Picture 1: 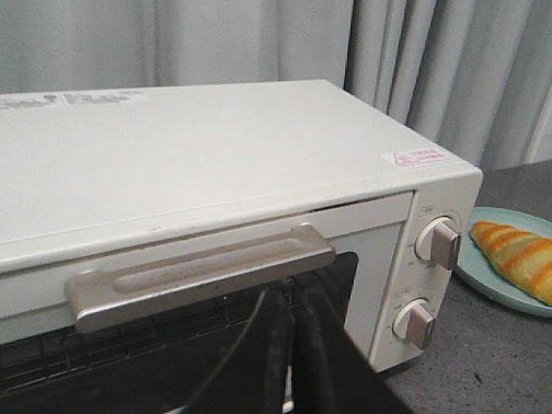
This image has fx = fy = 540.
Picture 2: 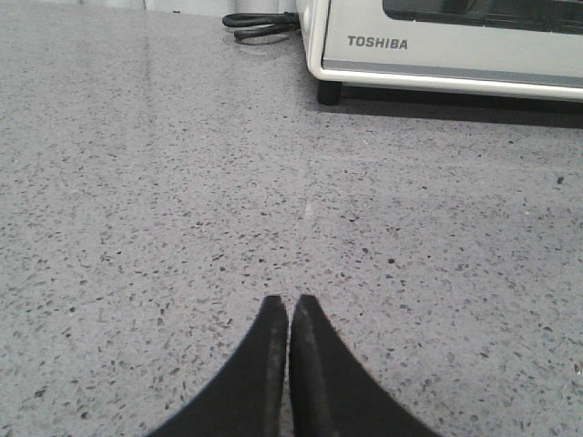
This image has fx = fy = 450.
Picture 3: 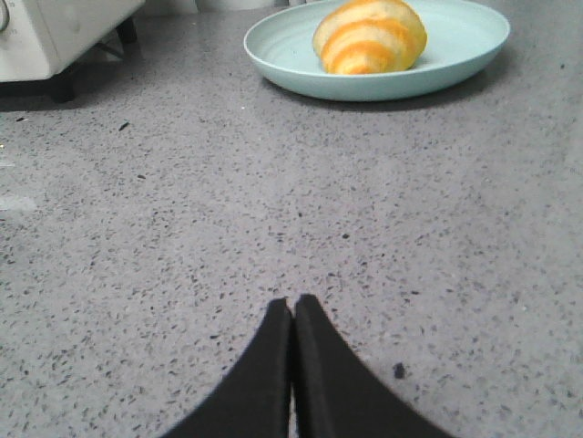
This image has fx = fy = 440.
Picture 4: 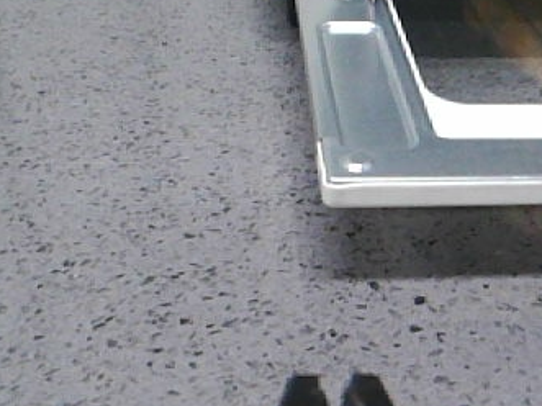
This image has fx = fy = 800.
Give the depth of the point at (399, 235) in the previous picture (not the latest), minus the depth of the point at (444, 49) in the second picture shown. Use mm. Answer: -102 millimeters
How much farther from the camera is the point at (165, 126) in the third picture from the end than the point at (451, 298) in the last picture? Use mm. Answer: 101 millimeters
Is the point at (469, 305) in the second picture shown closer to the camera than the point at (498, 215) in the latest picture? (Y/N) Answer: Y
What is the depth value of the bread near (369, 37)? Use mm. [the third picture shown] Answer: 307 millimeters
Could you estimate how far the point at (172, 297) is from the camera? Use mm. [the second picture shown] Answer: 180 millimeters
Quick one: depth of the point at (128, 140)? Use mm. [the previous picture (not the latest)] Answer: 299 millimeters
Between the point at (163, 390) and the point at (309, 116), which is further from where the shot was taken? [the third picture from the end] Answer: The point at (309, 116)
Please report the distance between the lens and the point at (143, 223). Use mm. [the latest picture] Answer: 232 millimeters
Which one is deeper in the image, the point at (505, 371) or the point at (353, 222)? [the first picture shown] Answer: The point at (505, 371)
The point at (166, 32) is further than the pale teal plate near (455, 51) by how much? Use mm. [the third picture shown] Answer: 136 millimeters
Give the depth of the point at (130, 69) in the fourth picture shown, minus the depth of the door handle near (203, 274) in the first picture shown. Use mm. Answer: 56 millimeters
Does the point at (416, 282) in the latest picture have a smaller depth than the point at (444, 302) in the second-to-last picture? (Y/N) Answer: N
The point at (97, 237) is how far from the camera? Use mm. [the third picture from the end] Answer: 207 millimeters
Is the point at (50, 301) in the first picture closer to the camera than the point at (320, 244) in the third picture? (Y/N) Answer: N
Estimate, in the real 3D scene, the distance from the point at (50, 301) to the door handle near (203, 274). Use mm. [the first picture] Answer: 74 millimeters
